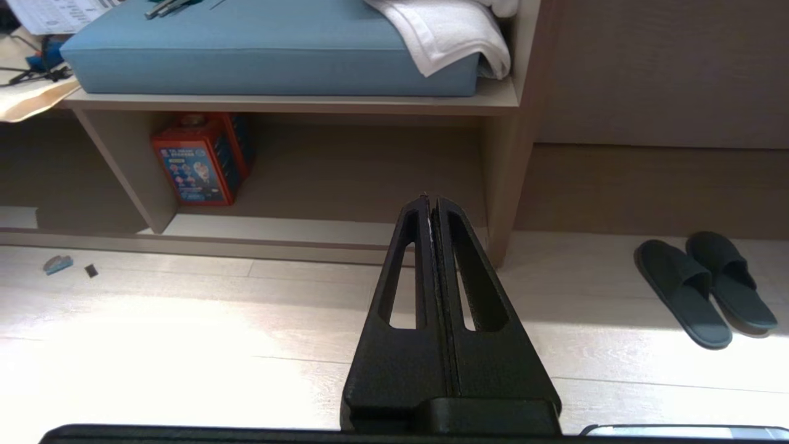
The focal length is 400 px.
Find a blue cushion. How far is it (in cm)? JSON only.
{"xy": [250, 47], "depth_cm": 65.1}
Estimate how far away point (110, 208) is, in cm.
102.5
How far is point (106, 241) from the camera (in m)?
0.984
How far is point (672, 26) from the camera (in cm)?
101.5
